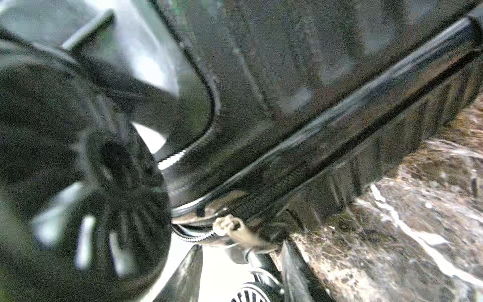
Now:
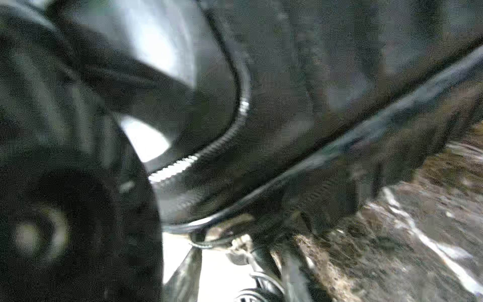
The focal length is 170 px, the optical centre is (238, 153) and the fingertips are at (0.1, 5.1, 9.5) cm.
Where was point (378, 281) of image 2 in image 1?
[366, 270]
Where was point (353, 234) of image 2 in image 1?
[343, 229]
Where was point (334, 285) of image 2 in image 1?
[327, 277]
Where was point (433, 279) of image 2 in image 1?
[414, 265]
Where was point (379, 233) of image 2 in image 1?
[366, 227]
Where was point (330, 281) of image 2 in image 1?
[323, 273]
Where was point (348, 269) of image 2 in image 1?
[339, 262]
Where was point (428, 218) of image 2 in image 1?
[410, 210]
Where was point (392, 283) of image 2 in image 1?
[378, 271]
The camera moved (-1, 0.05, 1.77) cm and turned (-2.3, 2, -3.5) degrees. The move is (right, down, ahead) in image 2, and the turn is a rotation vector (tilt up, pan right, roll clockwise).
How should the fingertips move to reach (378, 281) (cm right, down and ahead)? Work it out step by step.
In image 1: (366, 270)
Lens distortion: small
With the camera's turn undone = (366, 270) rotated by (2.3, -2, 3.5) degrees = (347, 265)
Shift in x = 347 - 378 = -31 px
Pixels from centre = 347 - 238 = 109 px
Depth = (focal length * move right - pixels from centre * move ahead) / shift = (170 * (-1) - 109 * 1.77) / (-31) = (-170 - 192.93) / (-31) = -362.93 / (-31) = 11.7 cm
Right of the camera: about 9.7 cm
Down from the camera: about 8.2 cm
From the fingertips = (right, down, depth) - fingertips = (9.7, 8.2, 11.7) - (0.1, 5.1, 9.5) = (9.6, 3.1, 2.2) cm
Would closing now pinch that exact spot? no
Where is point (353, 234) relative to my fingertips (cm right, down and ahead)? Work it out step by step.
In image 1: (343, 229)
Lens distortion: small
With the camera's turn undone = (343, 229) rotated by (2.3, -2, 3.5) degrees = (329, 225)
Shift in x = 329 - 353 = -24 px
Pixels from centre = 329 - 238 = 91 px
Depth = (focal length * move right - pixels from centre * move ahead) / shift = (170 * (-1) - 91 * 1.77) / (-24) = (-170 - 161.07) / (-24) = -331.07 / (-24) = 13.8 cm
Right of the camera: about 9.4 cm
Down from the camera: about 6.2 cm
From the fingertips = (right, down, depth) - fingertips = (9.4, 6.2, 13.8) - (0.1, 5.1, 9.5) = (9.3, 1.1, 4.3) cm
Would closing now pinch that exact spot? no
